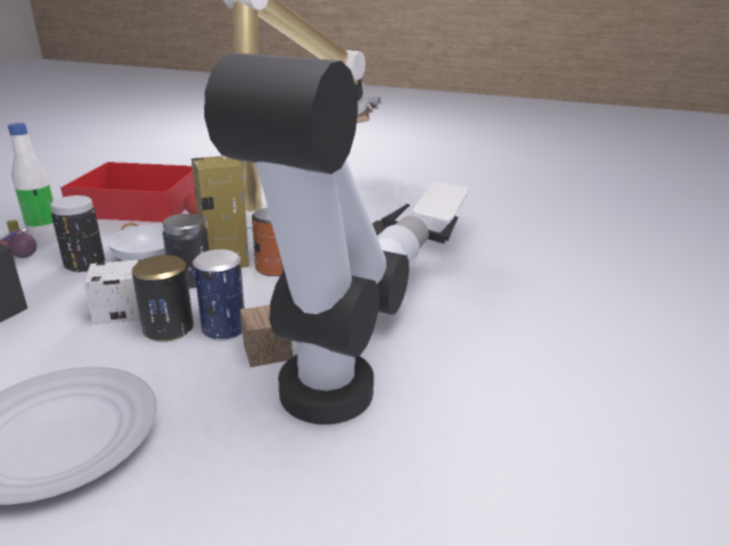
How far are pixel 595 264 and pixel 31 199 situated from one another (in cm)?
110.0

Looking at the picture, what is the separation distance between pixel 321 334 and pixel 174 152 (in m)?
1.334

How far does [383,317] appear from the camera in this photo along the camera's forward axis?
88.3 cm

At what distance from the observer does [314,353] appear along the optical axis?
25.22 inches

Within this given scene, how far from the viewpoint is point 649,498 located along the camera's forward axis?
57.4 centimetres

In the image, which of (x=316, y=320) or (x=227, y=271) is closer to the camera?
(x=316, y=320)

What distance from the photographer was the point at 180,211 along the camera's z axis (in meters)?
1.264

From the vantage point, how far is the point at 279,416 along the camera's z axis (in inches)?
26.38

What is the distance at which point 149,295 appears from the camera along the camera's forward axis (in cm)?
76.6

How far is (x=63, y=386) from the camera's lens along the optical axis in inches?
27.30

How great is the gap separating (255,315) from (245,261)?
28.1 centimetres

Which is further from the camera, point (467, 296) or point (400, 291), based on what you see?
point (467, 296)

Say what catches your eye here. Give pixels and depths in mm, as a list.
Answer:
- block (262, 338): 742 mm
- can (163, 297): 770 mm
- jar (76, 232): 957 mm

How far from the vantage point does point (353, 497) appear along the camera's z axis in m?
0.565

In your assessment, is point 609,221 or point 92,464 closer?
point 92,464

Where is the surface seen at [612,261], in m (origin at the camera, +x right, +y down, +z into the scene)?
(0.496, -0.024, 1.101)

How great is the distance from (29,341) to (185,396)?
11.10 inches

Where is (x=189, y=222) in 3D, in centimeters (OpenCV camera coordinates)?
(-29.3, -8.5, 92.0)
